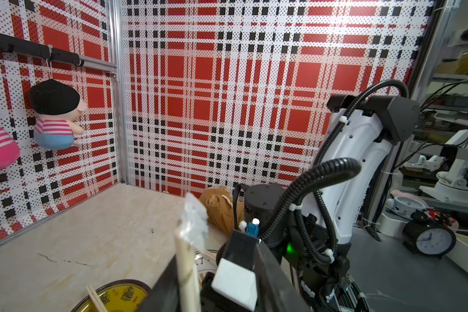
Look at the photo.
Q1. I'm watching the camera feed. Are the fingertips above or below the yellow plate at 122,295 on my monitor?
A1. above

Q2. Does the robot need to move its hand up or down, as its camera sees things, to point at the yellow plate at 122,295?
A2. down

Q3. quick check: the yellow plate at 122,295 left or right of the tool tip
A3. left

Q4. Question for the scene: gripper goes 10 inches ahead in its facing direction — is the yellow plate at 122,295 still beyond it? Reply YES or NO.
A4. NO

